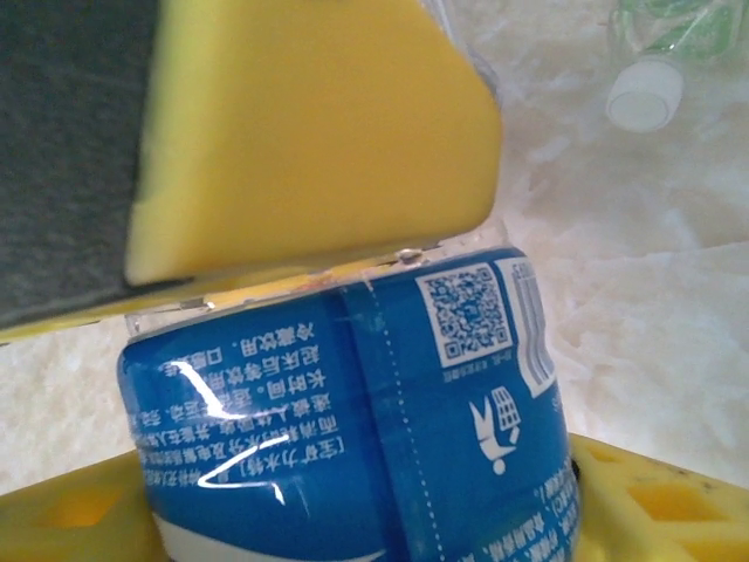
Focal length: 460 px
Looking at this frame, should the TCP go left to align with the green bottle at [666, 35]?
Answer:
Nope.
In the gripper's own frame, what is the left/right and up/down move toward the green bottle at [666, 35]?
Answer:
174 mm right, 89 mm up.
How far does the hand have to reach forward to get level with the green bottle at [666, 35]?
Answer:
240 mm.
